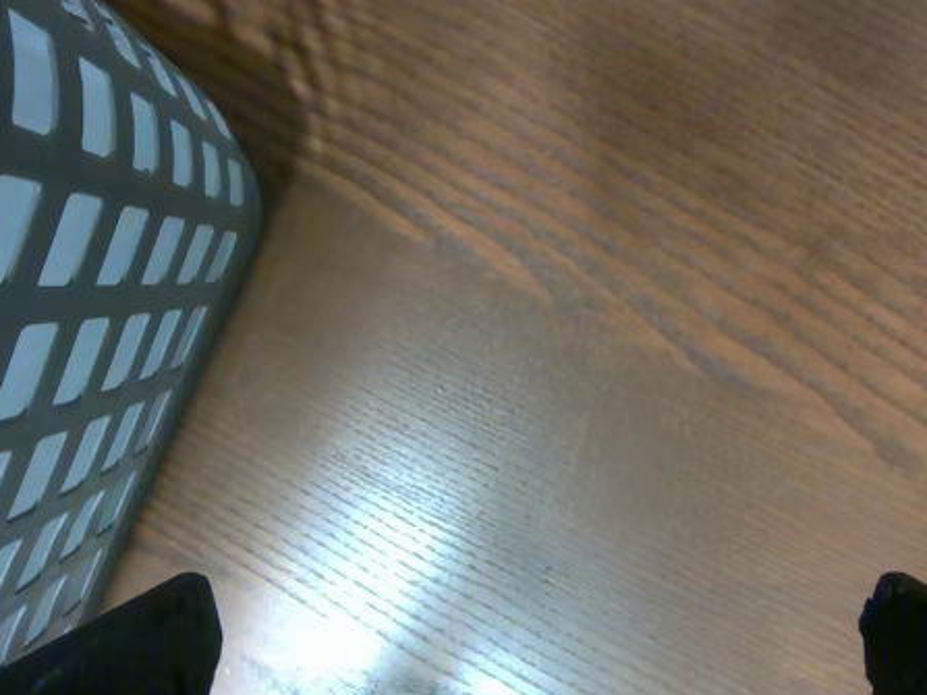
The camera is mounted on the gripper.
The grey basket at (65, 200): offset from the fingertips, in the hand frame, in cm? A rough figure will do. The fingertips need to go 11 cm to the left, 4 cm up and 8 cm forward.
